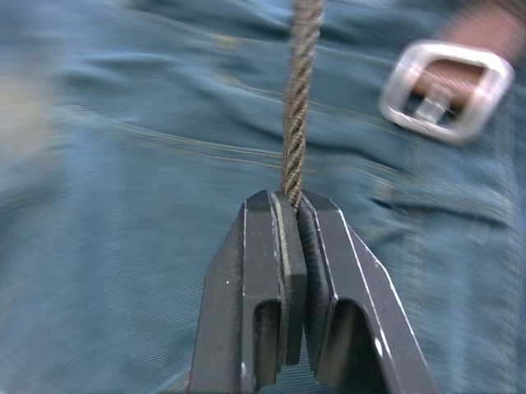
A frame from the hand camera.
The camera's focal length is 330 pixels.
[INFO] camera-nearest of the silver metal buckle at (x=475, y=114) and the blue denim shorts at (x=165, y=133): The silver metal buckle
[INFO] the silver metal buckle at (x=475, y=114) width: 4.9 centimetres
